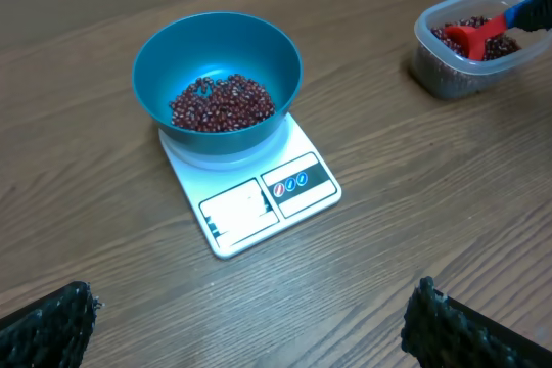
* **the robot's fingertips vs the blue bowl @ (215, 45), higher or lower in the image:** Lower.
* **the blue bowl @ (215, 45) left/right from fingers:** 4.8 cm to the left.
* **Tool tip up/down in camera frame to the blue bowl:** Up.
